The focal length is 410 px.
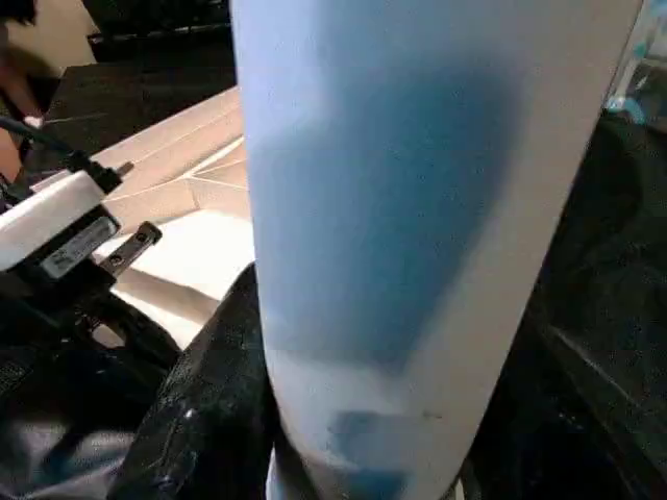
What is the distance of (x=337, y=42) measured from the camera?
0.04 meters

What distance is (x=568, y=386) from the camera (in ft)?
0.20

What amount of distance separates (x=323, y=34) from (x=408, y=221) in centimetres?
2.1

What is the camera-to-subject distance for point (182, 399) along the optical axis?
60 mm

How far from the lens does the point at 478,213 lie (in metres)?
0.05

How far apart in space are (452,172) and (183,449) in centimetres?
4.9

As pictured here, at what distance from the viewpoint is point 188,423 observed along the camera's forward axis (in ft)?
0.19

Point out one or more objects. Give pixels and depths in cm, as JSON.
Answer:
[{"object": "leg", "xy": [417, 207], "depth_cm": 4.6}]

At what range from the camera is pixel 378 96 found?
0.04 metres

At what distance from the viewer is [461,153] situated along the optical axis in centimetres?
4.3

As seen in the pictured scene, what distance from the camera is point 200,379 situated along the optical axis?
0.06m

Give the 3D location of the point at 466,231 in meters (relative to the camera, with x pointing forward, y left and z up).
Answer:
(0.048, -0.015, 0.003)

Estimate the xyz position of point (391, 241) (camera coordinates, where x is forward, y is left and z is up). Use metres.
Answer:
(0.048, -0.007, 0.001)

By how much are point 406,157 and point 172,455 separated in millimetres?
48
